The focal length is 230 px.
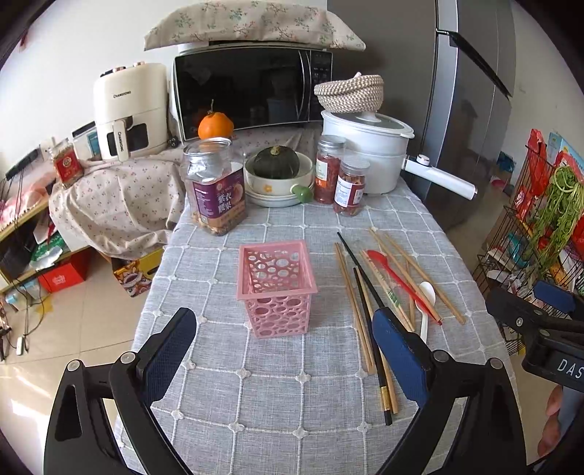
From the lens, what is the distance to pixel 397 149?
43.6 centimetres

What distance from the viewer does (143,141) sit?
1.627 ft

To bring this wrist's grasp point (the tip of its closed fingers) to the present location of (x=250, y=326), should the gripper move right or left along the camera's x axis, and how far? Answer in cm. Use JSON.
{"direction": "left", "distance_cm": 4.7}

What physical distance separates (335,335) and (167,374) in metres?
0.244

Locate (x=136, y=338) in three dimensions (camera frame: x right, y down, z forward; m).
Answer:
(-0.221, 0.136, 0.258)

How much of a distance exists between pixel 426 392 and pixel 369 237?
1.298 feet

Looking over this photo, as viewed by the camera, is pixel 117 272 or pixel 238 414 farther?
pixel 117 272

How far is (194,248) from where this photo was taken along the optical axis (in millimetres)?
392

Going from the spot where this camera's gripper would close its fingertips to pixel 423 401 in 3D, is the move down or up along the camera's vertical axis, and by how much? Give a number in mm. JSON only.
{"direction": "down", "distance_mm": 18}

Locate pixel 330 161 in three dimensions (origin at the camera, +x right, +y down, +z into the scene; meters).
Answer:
(0.091, -0.174, 0.430)

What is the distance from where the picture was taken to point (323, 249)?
0.399m

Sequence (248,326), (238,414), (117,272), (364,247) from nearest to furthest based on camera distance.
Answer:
1. (238,414)
2. (248,326)
3. (364,247)
4. (117,272)

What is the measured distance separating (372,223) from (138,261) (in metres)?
0.685

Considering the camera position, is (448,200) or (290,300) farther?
(448,200)

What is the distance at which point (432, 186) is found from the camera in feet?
1.923

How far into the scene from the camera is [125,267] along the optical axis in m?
0.582

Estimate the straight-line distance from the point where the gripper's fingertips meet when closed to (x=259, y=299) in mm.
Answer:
95

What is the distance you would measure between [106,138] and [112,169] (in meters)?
0.098

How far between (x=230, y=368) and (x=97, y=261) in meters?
0.965

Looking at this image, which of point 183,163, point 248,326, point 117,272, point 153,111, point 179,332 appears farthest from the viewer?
point 117,272

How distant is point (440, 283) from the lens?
333mm

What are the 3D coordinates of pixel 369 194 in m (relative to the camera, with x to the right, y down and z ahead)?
(0.214, -0.132, 0.531)

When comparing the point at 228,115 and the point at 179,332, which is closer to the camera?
the point at 179,332

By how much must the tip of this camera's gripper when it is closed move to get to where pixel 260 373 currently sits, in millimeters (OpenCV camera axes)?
(-31, 119, 109)

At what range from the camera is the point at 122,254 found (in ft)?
1.883

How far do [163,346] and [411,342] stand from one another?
10.1 cm

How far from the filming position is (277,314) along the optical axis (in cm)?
24.0
